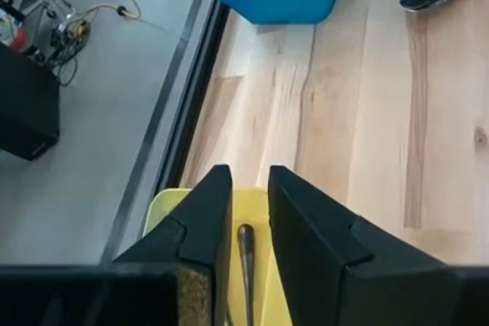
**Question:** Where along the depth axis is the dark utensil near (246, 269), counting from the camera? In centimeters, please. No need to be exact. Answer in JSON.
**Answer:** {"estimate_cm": 34}

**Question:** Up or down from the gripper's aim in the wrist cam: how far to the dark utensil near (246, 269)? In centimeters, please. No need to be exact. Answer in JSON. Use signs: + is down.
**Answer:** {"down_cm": 19}

